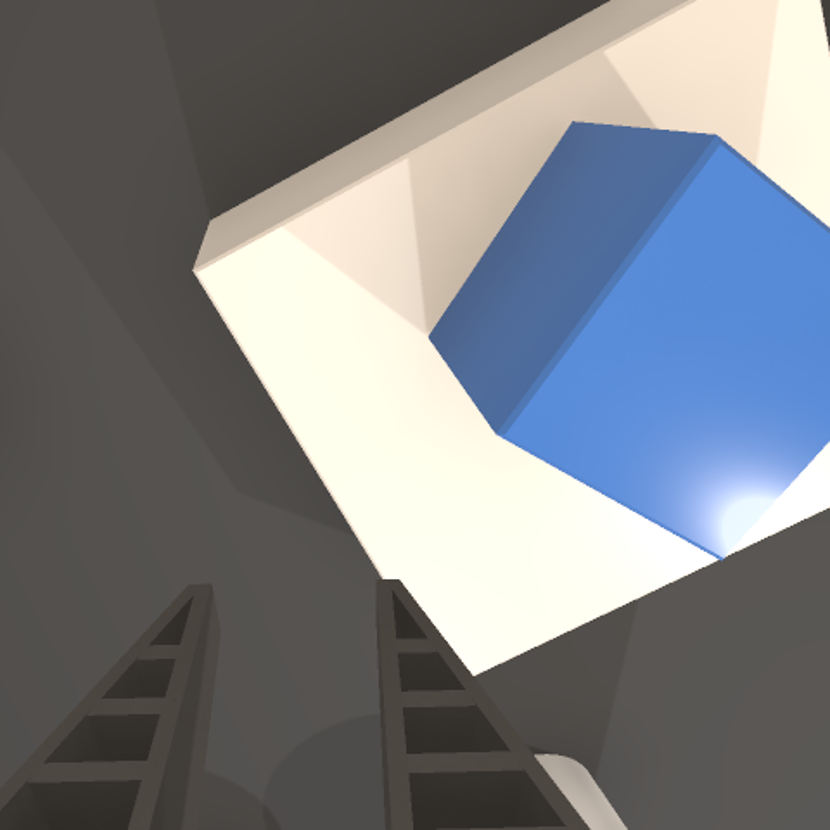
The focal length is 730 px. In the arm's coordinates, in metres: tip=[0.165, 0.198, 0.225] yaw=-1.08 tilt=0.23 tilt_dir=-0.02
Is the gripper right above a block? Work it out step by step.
Block: pixel (673, 329)
Where the gripper would land: (275, 337)
Offset right in the image ≈ 0.066 m
Offset up in the image ≈ 0.038 m
Image right, in the arm's axes = (cos(yaw), sin(yaw)) = (cos(-1.08), sin(-1.08)) = (0.471, -0.882)
Image up, in the arm's axes = (-sin(yaw), cos(yaw)) = (0.882, 0.471)
Move = offset right * image right + offset up * image up = 0.066 * (0.471, -0.882) + 0.038 * (0.882, 0.471) = (0.065, -0.040) m
Goal = tip + move = (0.165, 0.198) + (0.065, -0.040) = (0.230, 0.158) m
Distance to move = sqrt(0.065^2 + (-0.040)^2) = 0.076 m
Lined up (within 0.02 m)? 0.076 >= 0.02, so no
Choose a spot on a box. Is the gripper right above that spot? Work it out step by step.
Box: pixel (410, 241)
Where the gripper would land: (275, 337)
Offset right in the image ≈ 0.033 m
Offset up in the image ≈ 0.044 m
Image right, in the arm's axes = (cos(yaw), sin(yaw)) = (cos(-1.08), sin(-1.08)) = (0.471, -0.882)
Image up, in the arm's axes = (-sin(yaw), cos(yaw)) = (0.882, 0.471)
Move = offset right * image right + offset up * image up = 0.033 * (0.471, -0.882) + 0.044 * (0.882, 0.471) = (0.054, -0.008) m
Goal = tip + move = (0.165, 0.198) + (0.054, -0.008) = (0.219, 0.190) m
Distance to move = sqrt(0.054^2 + (-0.008)^2) = 0.055 m
Lined up (within 0.02 m)? 0.055 >= 0.02, so no
